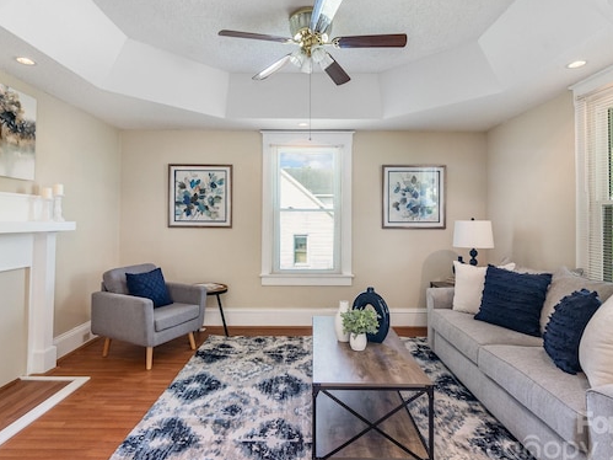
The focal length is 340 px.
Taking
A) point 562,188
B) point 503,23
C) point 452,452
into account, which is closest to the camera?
point 452,452

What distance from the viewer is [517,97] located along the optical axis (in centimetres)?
310

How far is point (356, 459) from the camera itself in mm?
1815

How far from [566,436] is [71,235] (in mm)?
4154

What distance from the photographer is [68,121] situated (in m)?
3.40

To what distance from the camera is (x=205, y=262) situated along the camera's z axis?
4.33 m

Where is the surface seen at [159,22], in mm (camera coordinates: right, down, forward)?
(-1149, -1616, 2647)

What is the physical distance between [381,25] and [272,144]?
197cm

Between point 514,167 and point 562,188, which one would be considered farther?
point 514,167

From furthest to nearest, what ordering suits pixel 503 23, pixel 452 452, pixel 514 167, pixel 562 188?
pixel 514 167 > pixel 562 188 > pixel 503 23 > pixel 452 452

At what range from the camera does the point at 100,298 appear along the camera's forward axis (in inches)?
126

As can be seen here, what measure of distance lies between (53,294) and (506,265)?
420 cm

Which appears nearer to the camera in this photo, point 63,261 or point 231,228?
point 63,261

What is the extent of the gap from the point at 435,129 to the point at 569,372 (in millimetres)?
3080

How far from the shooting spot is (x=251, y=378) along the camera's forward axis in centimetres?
286

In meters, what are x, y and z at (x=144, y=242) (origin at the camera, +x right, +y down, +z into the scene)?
(-2.04, 0.16, 4.33)

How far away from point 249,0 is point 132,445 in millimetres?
2951

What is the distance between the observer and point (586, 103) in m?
2.78

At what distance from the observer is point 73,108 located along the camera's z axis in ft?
11.3

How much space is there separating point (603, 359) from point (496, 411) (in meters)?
0.79

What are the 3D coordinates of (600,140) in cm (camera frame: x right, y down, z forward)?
(236, -72, 270)

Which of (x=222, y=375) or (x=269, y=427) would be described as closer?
(x=269, y=427)

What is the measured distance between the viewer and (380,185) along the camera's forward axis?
169 inches
